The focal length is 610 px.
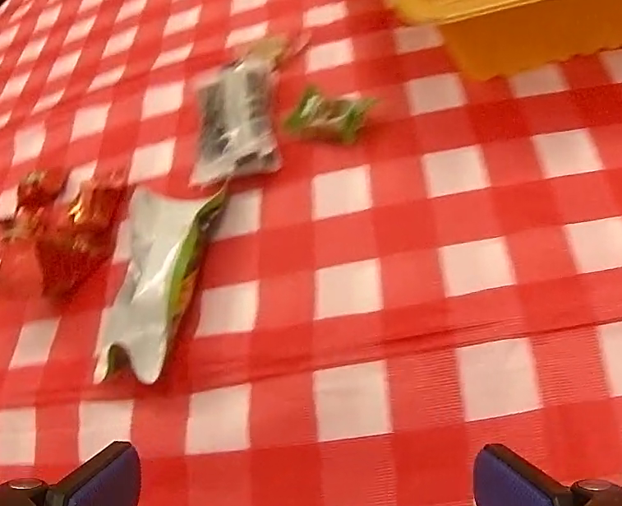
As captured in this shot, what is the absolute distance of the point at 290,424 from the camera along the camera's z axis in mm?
230

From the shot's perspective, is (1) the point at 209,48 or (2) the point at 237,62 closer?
(2) the point at 237,62

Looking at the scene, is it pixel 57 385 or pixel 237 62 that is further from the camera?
pixel 237 62

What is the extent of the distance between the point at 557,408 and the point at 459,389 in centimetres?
3.7

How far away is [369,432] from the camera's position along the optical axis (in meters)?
0.22

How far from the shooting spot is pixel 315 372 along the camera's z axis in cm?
24.0

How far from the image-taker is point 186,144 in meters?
0.35

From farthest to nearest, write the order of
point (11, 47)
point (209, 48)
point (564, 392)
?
point (11, 47), point (209, 48), point (564, 392)

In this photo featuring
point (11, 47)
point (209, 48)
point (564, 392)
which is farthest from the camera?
point (11, 47)

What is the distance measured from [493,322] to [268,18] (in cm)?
28.3

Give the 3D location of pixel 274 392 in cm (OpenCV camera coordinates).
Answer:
(-1.4, 5.5, 24.0)

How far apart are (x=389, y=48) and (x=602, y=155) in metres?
0.14

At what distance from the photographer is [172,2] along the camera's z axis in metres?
0.48

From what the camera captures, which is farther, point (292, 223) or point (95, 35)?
point (95, 35)

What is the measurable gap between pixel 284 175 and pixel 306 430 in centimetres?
13.8

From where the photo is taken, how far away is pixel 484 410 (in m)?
0.21

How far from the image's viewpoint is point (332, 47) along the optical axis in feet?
1.20

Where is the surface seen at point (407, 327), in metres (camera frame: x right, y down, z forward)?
(0.038, 0.029, 0.241)

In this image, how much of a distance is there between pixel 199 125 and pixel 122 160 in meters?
0.06

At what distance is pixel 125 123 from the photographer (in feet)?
1.26

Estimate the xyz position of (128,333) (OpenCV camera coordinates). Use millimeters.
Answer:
(-78, 34, 252)

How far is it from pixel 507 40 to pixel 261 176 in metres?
0.14

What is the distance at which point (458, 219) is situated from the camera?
0.27 metres
